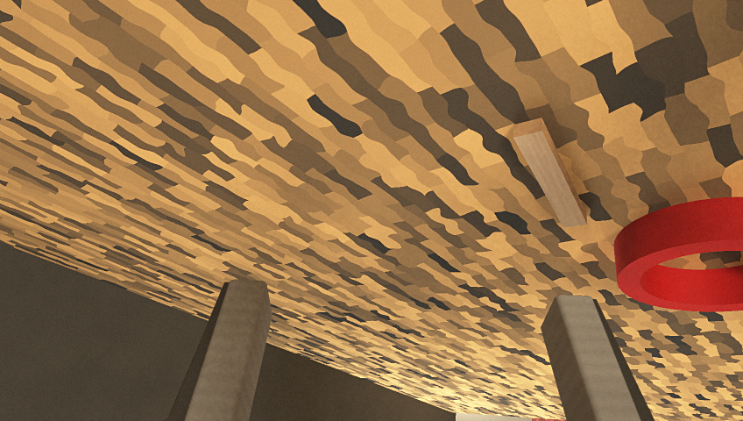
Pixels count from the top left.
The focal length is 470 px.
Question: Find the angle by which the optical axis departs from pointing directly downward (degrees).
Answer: 61

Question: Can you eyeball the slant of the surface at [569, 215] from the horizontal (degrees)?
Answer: 0

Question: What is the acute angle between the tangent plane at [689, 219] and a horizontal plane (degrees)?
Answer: 90

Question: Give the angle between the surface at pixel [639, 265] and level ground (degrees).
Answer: 1

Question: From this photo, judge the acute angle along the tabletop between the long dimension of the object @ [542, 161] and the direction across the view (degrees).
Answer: 57

